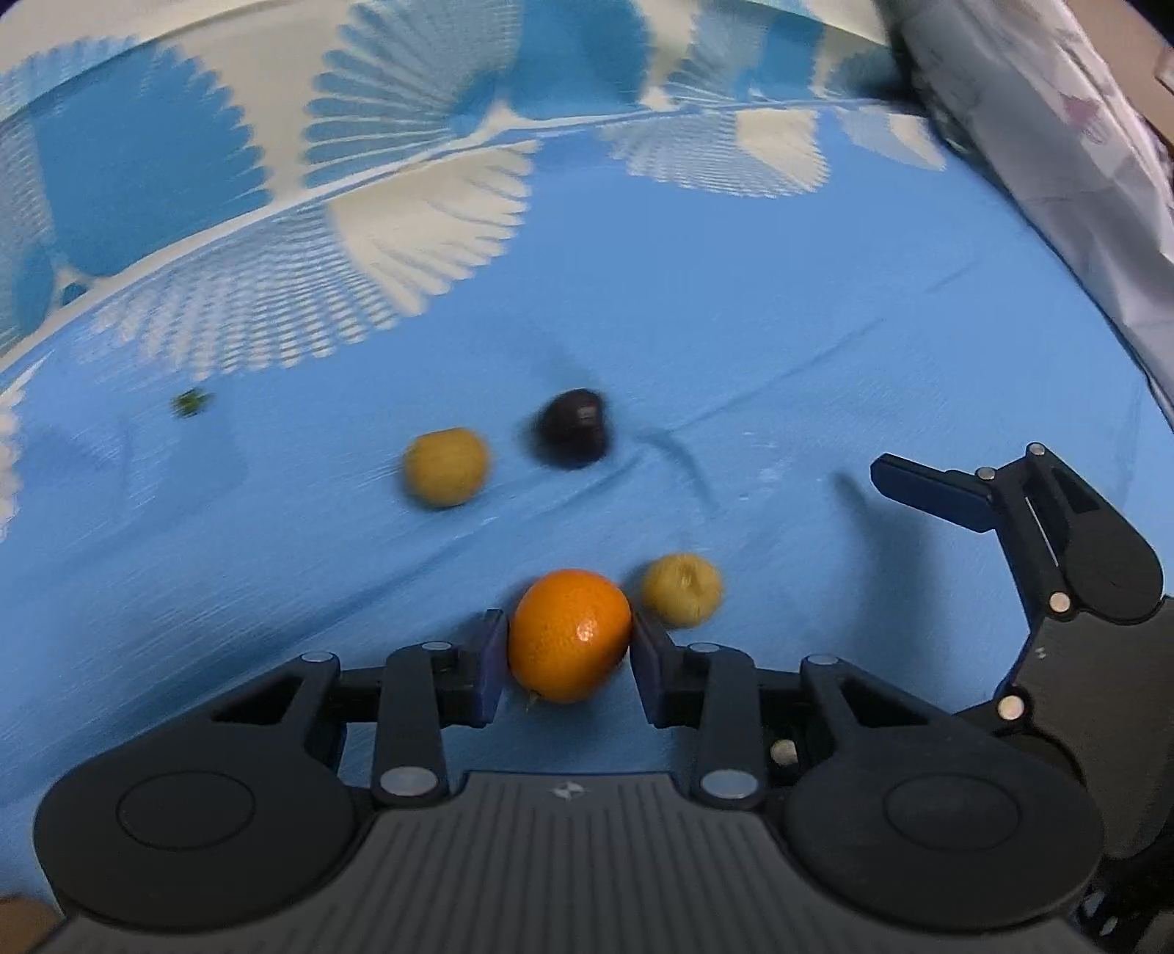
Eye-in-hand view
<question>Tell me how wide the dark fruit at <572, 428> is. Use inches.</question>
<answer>Approximately 0.9 in</answer>
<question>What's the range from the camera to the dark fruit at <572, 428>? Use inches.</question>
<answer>Approximately 7.2 in</answer>
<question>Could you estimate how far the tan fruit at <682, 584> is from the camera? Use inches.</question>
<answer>Approximately 6.4 in</answer>
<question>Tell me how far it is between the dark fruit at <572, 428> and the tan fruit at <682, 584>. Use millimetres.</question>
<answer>Approximately 63 mm</answer>
